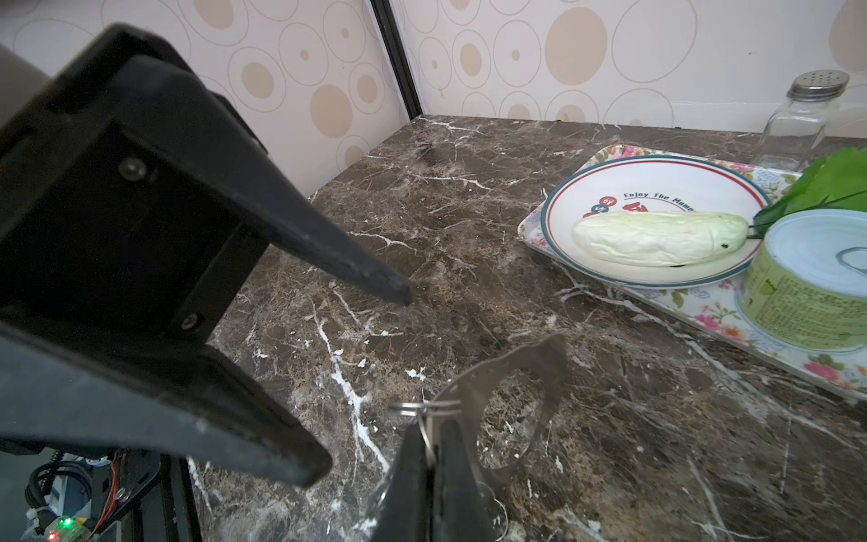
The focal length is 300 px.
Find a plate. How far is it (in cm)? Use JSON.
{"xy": [642, 183], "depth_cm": 36.3}
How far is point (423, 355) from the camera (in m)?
0.317
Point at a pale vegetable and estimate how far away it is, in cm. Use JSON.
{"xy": [660, 238], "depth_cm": 26.3}
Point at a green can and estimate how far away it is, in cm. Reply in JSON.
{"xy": [784, 307], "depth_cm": 21.1}
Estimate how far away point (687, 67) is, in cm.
42.2
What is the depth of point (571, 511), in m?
0.204
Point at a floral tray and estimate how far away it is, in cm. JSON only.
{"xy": [702, 306], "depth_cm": 26.1}
